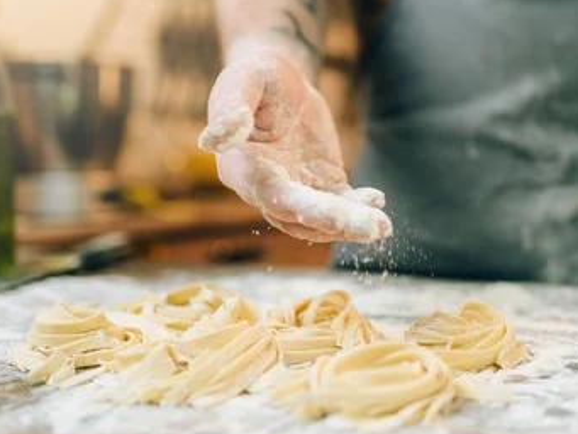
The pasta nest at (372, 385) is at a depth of 84 cm.
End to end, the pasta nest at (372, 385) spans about 11 cm.
